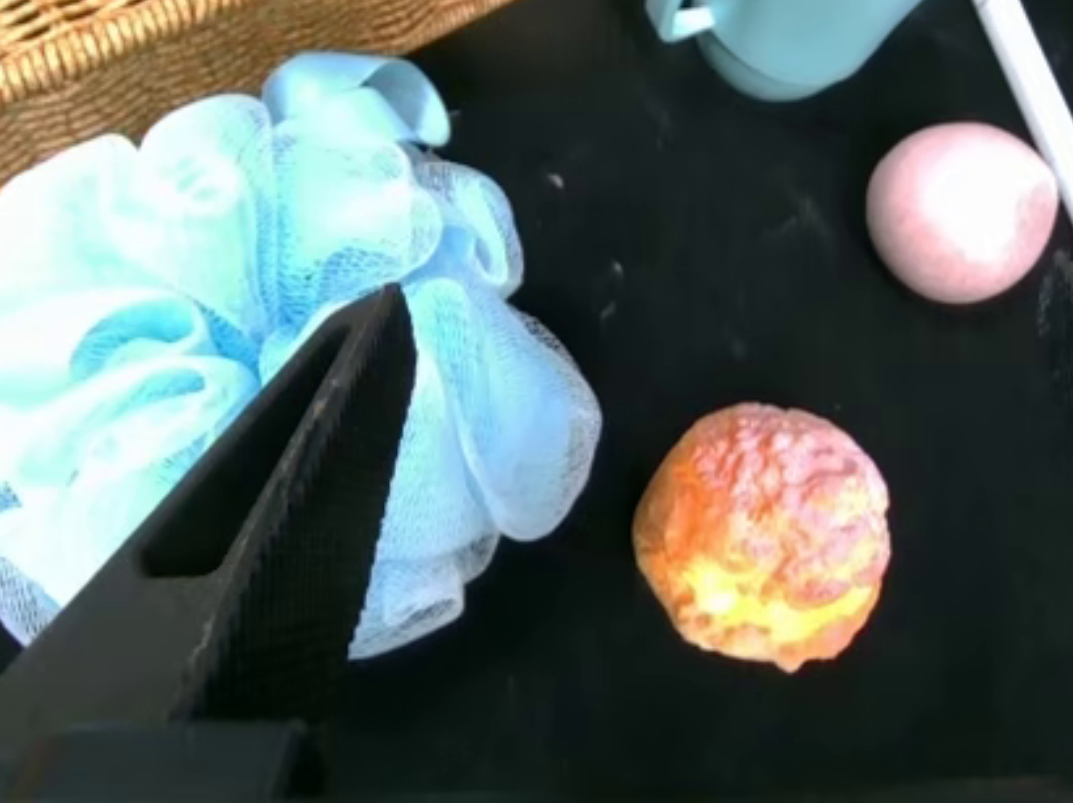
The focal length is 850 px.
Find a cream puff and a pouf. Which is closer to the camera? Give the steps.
Cream puff: pixel (765, 532), depth ≈ 22.5 cm
Pouf: pixel (176, 359), depth ≈ 14.7 cm
Depths: 14.7 < 22.5
Closer: pouf
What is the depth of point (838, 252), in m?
0.318
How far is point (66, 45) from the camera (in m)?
0.192
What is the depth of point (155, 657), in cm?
6.5
